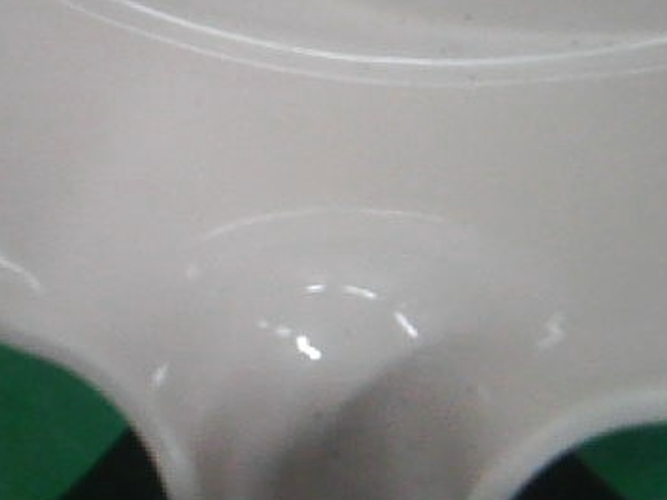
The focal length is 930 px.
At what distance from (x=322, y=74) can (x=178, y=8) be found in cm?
2.2

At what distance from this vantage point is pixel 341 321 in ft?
0.34

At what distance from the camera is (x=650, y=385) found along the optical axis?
0.382 feet

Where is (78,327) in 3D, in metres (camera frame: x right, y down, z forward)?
(-0.032, 0.010, 0.118)

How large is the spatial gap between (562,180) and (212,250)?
43mm

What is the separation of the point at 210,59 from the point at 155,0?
11 millimetres

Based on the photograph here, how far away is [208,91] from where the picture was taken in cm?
11.8

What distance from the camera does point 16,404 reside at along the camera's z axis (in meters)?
0.21

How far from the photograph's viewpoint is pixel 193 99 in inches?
4.62

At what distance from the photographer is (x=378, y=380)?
0.10 m

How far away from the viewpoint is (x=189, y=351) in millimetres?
106

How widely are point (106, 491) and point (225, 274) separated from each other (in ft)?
0.10

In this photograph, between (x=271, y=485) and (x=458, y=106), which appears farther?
(x=458, y=106)

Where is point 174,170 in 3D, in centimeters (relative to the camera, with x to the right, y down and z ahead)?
(-2.0, -1.0, 11.3)

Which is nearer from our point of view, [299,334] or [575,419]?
[299,334]

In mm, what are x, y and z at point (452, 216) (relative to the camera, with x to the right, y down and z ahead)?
(14, -4, 111)

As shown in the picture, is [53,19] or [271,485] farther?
[53,19]

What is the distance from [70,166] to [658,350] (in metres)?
0.07

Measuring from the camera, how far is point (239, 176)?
4.52 inches

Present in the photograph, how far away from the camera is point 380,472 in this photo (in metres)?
0.10

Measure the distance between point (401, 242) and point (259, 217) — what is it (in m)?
0.02
